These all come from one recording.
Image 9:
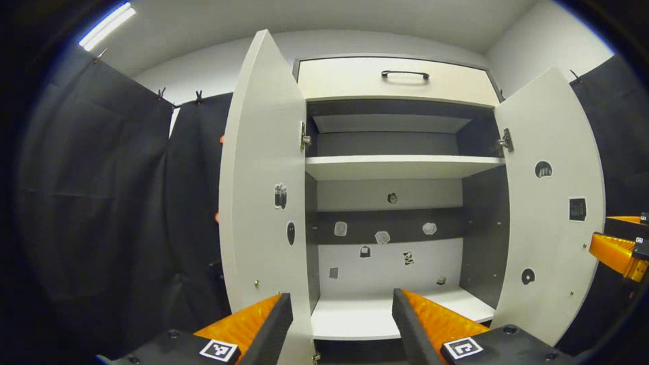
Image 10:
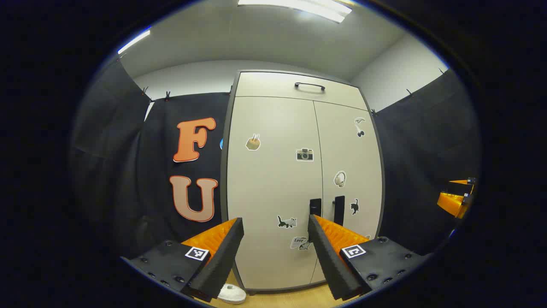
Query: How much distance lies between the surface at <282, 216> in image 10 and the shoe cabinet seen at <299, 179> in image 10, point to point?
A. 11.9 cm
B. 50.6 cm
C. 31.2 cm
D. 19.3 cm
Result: A. 11.9 cm
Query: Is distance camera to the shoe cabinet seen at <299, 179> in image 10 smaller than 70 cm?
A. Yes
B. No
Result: A. Yes
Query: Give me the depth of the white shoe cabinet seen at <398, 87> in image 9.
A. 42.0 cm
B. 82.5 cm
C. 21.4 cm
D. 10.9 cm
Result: A. 42.0 cm
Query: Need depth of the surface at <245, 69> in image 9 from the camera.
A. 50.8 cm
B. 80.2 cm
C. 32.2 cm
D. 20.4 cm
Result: D. 20.4 cm
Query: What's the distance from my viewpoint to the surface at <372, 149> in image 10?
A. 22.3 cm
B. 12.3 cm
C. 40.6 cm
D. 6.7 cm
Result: C. 40.6 cm
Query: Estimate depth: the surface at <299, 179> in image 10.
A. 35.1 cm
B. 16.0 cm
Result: A. 35.1 cm
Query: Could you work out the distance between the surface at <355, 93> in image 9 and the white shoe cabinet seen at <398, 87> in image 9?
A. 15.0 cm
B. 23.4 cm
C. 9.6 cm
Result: C. 9.6 cm
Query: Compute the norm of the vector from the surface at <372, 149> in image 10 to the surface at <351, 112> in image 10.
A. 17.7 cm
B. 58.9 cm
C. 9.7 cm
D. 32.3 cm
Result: A. 17.7 cm
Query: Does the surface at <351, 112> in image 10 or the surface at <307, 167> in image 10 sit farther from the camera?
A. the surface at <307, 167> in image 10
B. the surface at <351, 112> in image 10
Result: B. the surface at <351, 112> in image 10
